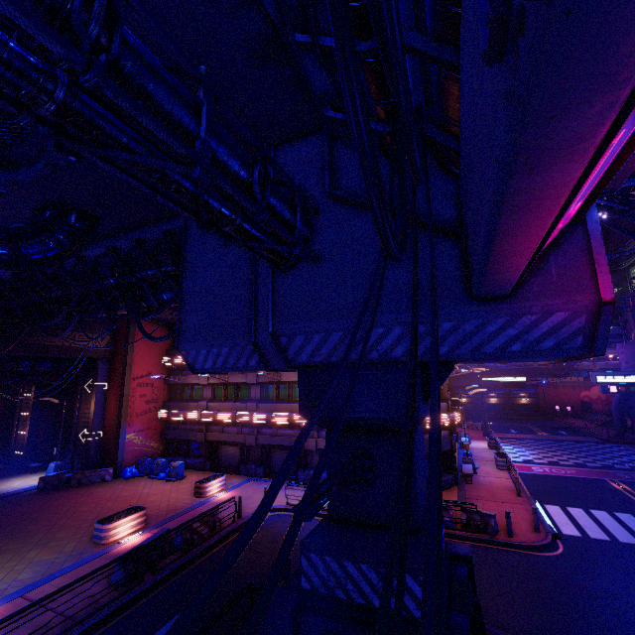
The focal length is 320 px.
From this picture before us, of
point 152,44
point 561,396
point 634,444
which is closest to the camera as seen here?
point 152,44

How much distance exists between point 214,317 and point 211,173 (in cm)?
621

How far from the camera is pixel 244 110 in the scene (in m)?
6.72

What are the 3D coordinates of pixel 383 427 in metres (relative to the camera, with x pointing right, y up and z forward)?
(1.40, -2.33, 6.75)

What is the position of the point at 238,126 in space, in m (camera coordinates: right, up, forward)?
(-1.12, 2.70, 4.49)

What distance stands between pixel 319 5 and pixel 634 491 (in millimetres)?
29455

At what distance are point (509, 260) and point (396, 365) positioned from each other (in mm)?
3498

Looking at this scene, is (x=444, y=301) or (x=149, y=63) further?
(x=444, y=301)

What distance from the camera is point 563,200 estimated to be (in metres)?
2.39

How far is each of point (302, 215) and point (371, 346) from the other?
2922mm

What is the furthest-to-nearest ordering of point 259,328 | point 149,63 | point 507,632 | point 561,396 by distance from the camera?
point 561,396 > point 507,632 > point 259,328 > point 149,63

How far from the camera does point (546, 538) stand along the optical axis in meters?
14.1

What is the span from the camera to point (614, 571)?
11.9 meters

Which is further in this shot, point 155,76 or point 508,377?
point 508,377

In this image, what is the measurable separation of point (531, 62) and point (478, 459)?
1270 inches

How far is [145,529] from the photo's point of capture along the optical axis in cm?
1566

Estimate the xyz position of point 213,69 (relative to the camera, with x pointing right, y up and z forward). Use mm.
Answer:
(-1905, 4547, 5832)

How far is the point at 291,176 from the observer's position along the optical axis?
7.44m

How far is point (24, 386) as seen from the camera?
98.6 ft

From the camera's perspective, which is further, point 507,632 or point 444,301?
point 507,632

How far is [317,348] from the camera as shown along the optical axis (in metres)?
6.88

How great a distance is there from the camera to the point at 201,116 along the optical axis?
3805mm

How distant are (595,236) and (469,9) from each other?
414 centimetres
